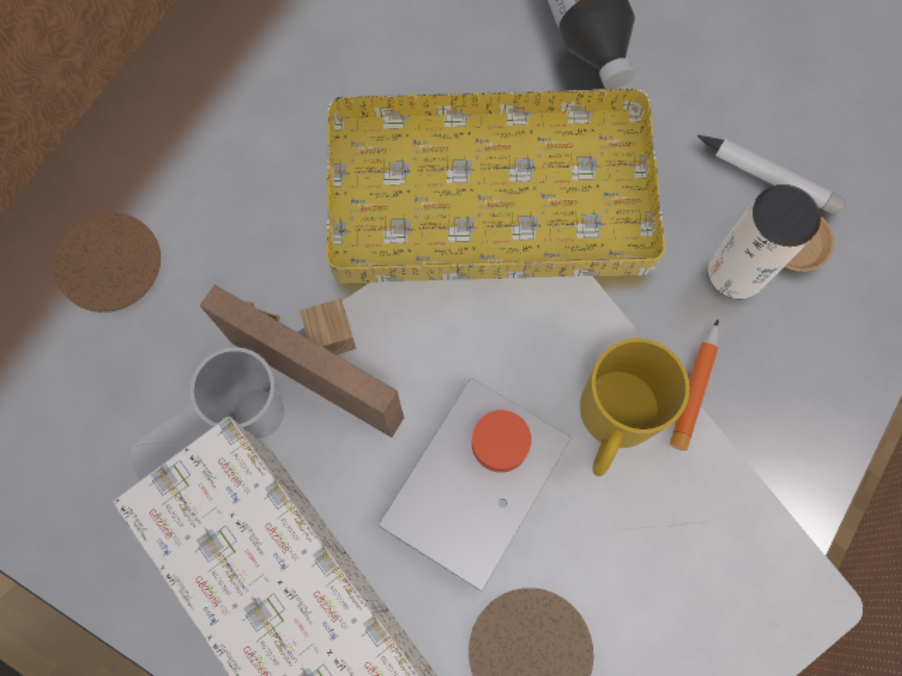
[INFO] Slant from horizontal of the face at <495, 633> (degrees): 0
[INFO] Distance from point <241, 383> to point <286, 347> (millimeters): 98
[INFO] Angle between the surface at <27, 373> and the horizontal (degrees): 0
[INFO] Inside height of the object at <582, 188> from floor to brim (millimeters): 35
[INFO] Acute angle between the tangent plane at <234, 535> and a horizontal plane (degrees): 0
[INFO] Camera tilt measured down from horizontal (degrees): 74
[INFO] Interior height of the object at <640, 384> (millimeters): 87
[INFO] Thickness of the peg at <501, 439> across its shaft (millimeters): 49
